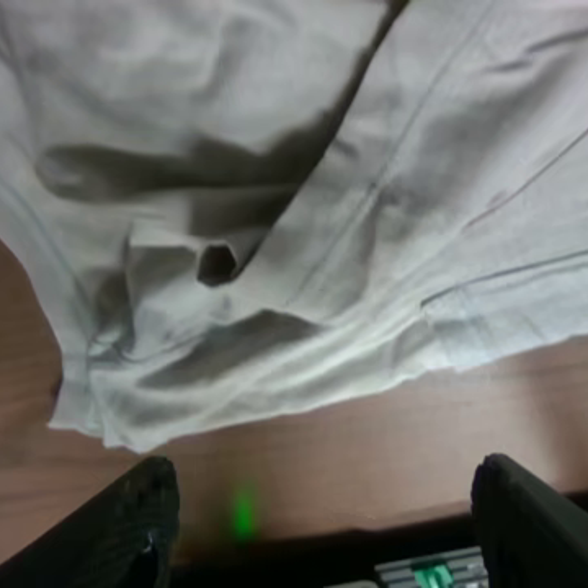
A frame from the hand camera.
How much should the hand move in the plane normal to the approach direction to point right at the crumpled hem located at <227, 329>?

Left by 3.9 cm, down by 3.3 cm

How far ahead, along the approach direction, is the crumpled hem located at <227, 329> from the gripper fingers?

About 11.3 cm

